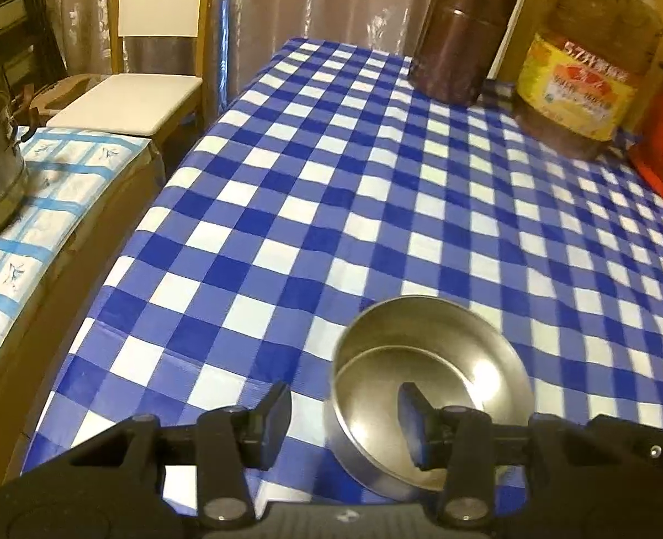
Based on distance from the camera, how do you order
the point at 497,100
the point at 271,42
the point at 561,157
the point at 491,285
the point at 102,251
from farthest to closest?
the point at 271,42 → the point at 102,251 → the point at 497,100 → the point at 561,157 → the point at 491,285

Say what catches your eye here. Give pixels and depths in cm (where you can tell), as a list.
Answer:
- small round stainless-steel bowl (431, 389)
- blue-and-white checked tablecloth (412, 206): 37.0 cm

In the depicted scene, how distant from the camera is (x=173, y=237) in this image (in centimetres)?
30.0

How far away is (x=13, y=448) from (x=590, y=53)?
1091mm

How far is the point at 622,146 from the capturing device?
0.586 m

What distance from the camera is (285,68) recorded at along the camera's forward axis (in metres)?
0.532

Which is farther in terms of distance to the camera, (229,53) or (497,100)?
(229,53)

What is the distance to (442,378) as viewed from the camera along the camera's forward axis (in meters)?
0.227

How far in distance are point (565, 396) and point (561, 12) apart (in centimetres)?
47.0

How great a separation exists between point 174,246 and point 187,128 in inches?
42.88

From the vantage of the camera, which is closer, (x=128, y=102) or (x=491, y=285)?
(x=491, y=285)

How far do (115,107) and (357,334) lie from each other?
1.178 meters

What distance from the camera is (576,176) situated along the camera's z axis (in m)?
0.476

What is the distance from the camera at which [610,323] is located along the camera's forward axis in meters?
0.311

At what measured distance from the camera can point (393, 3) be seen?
124.8 cm

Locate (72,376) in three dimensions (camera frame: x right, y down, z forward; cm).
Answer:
(-16.2, 6.4, 21.3)

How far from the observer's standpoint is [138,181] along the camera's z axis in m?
0.885

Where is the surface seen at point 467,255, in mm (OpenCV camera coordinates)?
(116, -13, 339)
